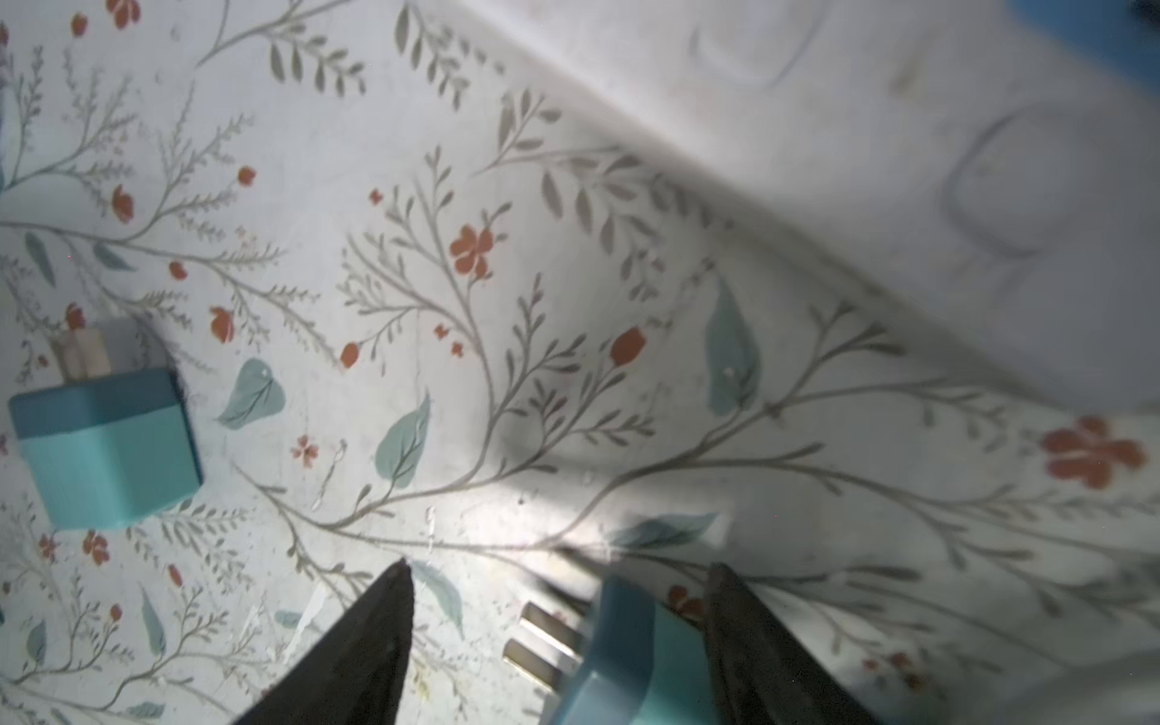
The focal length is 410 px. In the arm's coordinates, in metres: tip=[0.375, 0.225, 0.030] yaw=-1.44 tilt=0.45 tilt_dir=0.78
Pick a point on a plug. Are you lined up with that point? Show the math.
Plug: at (627, 653)
Spot straight below the gripper: (574, 538)
Offset right in the image ≈ 0.017 m
Offset up in the image ≈ -0.010 m
Image right, in the arm's axes = (cos(yaw), sin(yaw)) = (cos(-1.44), sin(-1.44)) = (0.130, -0.991)
Image up, in the arm's axes = (-sin(yaw), cos(yaw)) = (0.991, 0.130)
Move = offset right × image right + offset up × image up = 0.017 × (0.130, -0.991) + (-0.010) × (0.991, 0.130) = (-0.008, -0.018) m
Goal = tip + move = (0.375, 0.225) + (-0.008, -0.018) = (0.367, 0.207) m
Length of the move = √((-0.008)² + (-0.018)²) = 0.01970 m
Lined up (within 0.02 m)? 0.01970 < 0.02, so yes
